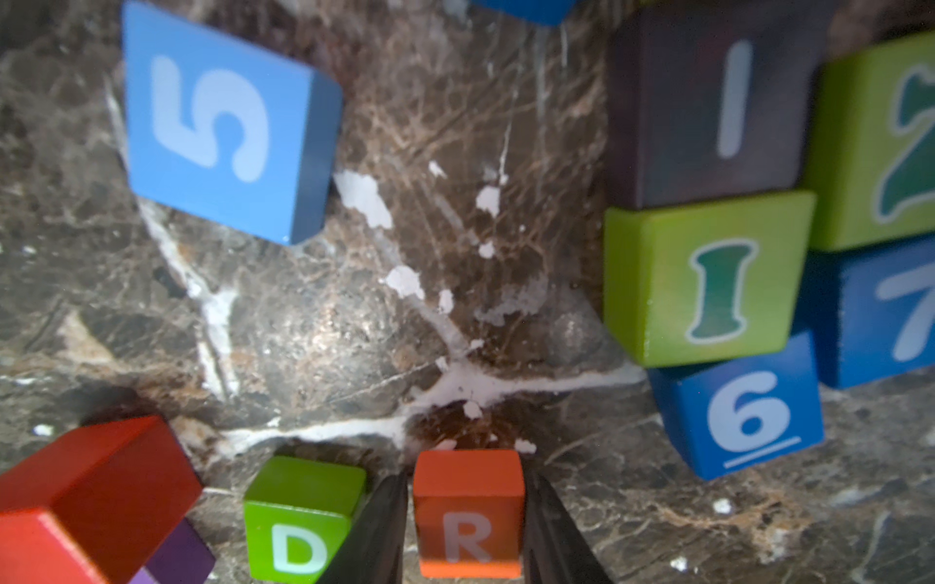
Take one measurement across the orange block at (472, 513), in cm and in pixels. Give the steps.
Actual size ≈ 2.7 cm
Endpoints: (414, 513), (523, 514)
Size in the image = √((523 - 414)² + (514 - 513)²) = 109 px
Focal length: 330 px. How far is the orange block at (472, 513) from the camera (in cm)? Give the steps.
Depth = focal length × actual size / size in the image = 330 × 2.7 / 109 = 8.2 cm
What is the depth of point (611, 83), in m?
0.062
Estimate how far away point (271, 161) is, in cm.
5.8
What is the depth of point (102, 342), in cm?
8.7
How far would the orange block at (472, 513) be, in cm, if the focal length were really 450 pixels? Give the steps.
Depth = focal length × actual size / size in the image = 450 × 2.7 / 109 = 11.1 cm
